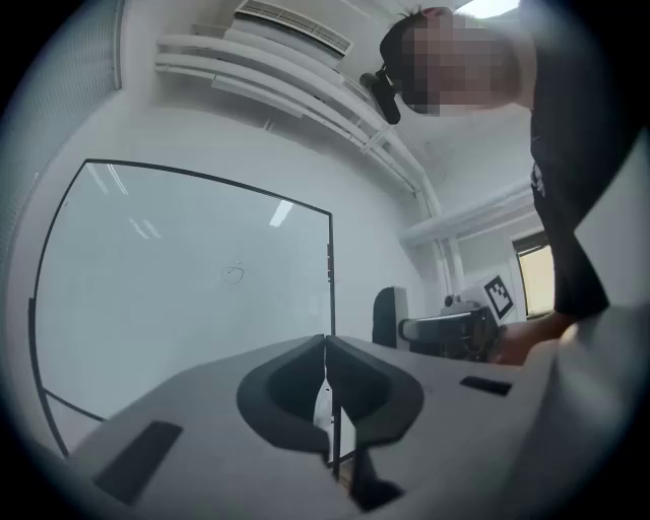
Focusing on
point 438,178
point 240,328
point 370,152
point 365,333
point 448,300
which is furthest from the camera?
point 438,178

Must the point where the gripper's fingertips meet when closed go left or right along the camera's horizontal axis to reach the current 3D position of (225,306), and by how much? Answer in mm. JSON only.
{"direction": "left", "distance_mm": 309}

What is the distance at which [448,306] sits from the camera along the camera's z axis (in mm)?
215

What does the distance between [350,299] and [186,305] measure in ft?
3.182

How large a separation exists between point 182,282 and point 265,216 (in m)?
0.365

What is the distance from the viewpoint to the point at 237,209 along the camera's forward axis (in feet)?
1.646

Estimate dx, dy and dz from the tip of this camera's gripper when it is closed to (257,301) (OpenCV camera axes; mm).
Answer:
(-227, 83, 358)

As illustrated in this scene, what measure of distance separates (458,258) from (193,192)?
7.094 ft

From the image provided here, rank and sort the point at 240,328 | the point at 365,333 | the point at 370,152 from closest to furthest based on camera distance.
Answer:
the point at 240,328
the point at 365,333
the point at 370,152

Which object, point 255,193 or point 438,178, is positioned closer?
point 255,193

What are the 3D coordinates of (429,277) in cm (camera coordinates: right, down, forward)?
(137.0, 24.2, 178.0)

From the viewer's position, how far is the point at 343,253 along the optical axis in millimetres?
1166

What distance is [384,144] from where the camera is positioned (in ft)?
4.950

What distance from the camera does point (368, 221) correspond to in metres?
1.447

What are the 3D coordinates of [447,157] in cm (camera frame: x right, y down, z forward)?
(161.7, -134.1, 147.7)

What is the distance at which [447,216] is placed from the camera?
1206 millimetres

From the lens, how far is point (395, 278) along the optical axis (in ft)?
4.830

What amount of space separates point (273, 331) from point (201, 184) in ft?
1.940

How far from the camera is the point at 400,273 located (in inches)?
61.02

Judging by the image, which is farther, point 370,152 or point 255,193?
point 370,152

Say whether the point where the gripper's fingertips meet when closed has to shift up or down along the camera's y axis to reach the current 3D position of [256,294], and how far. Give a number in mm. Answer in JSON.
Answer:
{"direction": "down", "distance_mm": 60}

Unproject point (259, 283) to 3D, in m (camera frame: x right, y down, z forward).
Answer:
(-0.217, 0.082, 0.486)

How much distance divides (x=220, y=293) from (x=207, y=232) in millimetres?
205

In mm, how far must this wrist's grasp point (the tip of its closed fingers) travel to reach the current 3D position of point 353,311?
1049

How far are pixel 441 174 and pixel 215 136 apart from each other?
241.9 cm

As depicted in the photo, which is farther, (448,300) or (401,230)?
(401,230)

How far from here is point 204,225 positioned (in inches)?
16.83
